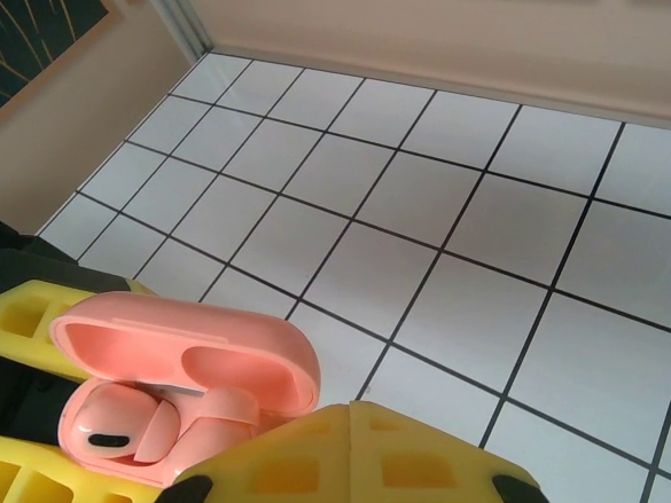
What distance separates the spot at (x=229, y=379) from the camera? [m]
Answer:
Roughly 0.105 m from the viewpoint.
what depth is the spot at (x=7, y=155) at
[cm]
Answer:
Maybe 60.8 cm.
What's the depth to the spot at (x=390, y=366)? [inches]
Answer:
Looks like 14.7 in.
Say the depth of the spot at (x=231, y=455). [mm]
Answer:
69 mm from the camera.
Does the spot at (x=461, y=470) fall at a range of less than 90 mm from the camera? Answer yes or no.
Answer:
Yes
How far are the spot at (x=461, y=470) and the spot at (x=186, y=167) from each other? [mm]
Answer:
Best guess: 585 mm.
